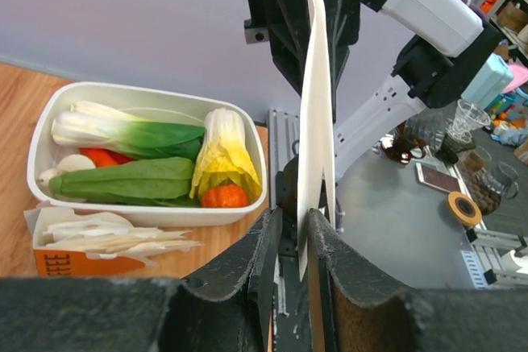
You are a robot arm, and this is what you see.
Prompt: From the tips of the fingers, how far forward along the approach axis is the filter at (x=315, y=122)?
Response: 31 millimetres.

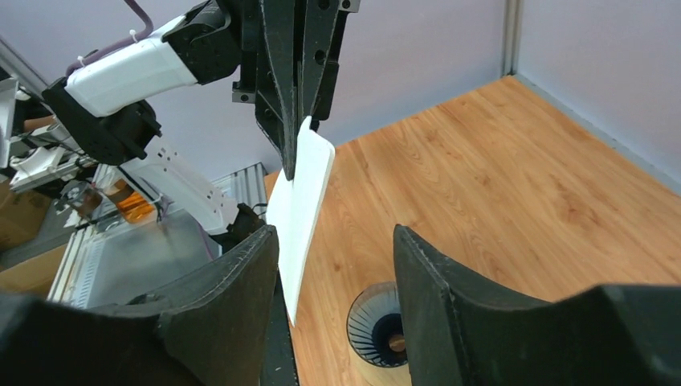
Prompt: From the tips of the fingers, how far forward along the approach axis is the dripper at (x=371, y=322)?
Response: 68 millimetres.

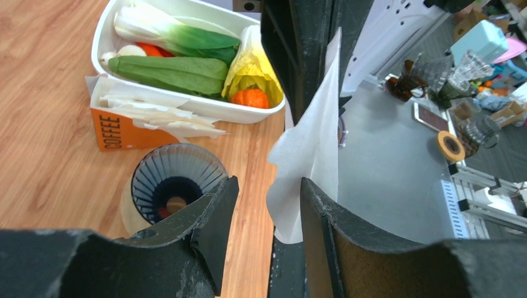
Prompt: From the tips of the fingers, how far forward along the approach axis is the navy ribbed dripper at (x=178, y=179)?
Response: 95 millimetres.

